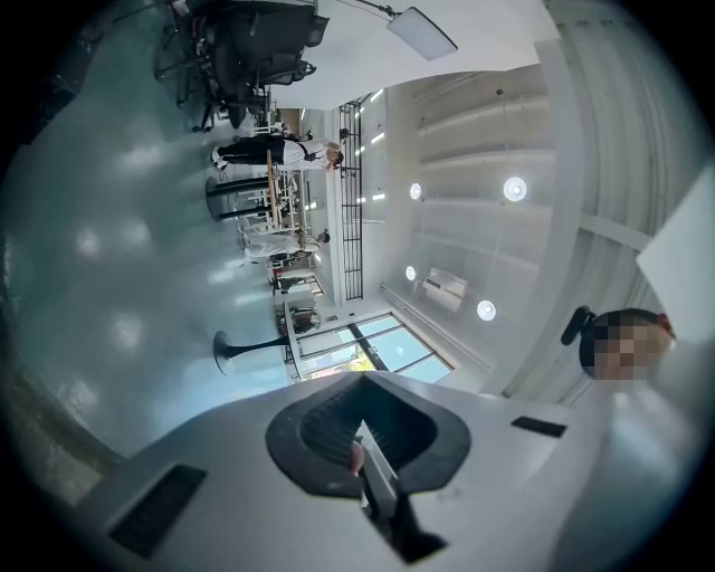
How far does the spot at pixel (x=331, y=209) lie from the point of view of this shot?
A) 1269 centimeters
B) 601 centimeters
B)
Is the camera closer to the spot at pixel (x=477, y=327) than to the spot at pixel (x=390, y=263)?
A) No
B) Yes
B)
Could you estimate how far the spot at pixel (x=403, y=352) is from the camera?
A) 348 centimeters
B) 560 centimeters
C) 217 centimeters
B)
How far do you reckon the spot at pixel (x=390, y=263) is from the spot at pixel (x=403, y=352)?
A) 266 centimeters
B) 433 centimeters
B)
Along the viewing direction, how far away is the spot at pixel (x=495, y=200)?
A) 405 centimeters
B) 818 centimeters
A)
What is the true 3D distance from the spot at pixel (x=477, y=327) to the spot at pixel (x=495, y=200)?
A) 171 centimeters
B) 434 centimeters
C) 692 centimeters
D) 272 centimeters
B)
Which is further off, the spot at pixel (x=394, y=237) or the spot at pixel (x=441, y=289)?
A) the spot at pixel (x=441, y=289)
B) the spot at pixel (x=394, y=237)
B)
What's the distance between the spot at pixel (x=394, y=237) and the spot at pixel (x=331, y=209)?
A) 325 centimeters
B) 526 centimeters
A)
